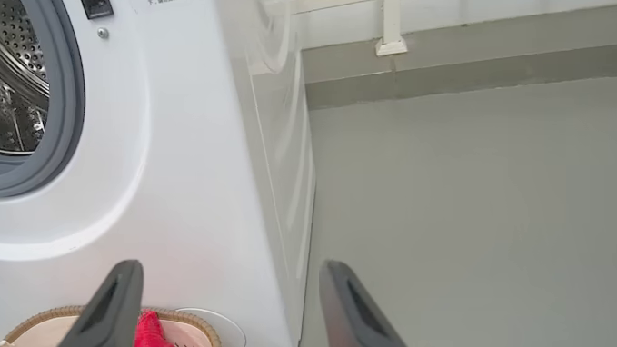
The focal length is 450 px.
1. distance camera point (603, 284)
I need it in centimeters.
Somewhere near 69 cm.
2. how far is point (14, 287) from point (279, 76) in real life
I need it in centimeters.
roughly 45 cm
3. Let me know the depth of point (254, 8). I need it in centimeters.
47 cm.
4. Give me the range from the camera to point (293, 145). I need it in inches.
27 in.
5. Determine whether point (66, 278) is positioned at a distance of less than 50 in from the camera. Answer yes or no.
Yes.
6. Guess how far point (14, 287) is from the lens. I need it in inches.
About 21 in from the camera.
